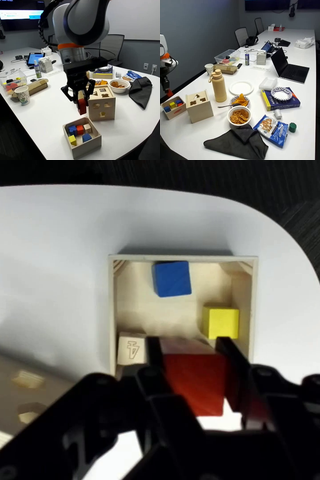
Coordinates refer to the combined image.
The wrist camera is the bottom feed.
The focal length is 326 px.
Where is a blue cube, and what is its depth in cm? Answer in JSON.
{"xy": [172, 279], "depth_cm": 29.5}
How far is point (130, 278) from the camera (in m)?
0.350
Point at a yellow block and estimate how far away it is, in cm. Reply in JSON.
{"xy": [222, 323], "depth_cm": 32.7}
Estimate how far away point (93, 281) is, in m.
0.352
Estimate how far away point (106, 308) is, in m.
0.357
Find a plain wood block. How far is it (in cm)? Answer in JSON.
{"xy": [132, 350], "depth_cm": 32.6}
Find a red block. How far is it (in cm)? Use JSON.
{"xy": [196, 382], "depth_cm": 14.6}
